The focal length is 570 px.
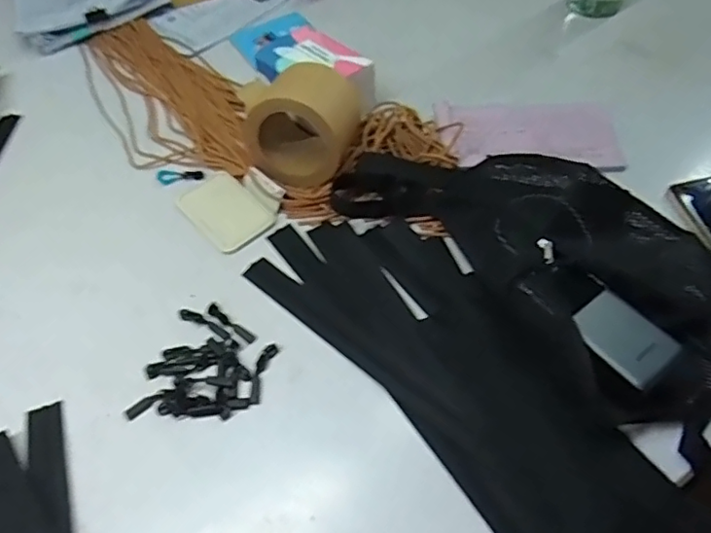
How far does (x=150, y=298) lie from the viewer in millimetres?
544

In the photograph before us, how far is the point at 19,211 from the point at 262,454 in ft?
1.30

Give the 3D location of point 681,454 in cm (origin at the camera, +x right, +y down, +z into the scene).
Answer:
(24.1, 14.0, 44.4)

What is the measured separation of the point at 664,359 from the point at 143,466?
40.7cm

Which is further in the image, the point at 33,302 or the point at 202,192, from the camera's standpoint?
the point at 202,192

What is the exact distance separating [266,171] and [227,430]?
0.27 metres

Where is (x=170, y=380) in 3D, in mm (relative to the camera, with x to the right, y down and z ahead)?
(-161, 99, 489)

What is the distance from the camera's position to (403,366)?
1.614 ft

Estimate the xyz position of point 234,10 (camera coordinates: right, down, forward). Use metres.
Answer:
(-0.180, -0.381, 0.842)

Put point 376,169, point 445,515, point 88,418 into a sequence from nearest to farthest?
point 445,515, point 88,418, point 376,169

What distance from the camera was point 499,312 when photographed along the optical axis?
49.6 centimetres

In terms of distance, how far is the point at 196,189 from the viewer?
0.62 meters

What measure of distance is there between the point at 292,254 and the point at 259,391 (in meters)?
0.15

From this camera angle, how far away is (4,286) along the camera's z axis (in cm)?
55.4

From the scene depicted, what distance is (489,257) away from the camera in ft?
1.73

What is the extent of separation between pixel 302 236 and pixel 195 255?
111 mm

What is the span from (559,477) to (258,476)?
22.6cm

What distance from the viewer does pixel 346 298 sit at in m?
0.54

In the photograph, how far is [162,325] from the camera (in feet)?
1.72

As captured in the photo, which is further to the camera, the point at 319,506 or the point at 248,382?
the point at 248,382

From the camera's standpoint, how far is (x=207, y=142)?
661 mm

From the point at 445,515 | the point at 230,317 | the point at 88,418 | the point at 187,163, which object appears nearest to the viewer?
the point at 445,515
